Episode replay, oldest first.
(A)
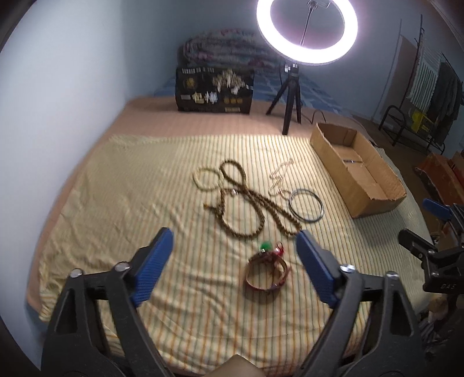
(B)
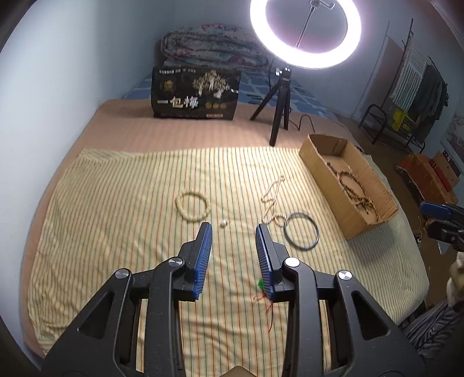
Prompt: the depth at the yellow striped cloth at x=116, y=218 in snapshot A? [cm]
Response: about 25.7 cm

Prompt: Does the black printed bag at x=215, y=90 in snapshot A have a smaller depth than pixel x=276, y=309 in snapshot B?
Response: no

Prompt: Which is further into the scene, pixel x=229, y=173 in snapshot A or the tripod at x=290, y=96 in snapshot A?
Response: the tripod at x=290, y=96 in snapshot A

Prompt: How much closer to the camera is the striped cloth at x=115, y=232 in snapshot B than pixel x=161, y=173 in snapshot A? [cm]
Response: 10.2 cm

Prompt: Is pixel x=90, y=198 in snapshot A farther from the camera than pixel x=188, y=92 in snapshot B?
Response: no

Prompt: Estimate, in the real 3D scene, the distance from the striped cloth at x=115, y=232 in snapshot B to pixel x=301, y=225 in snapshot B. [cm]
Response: about 31.1 cm

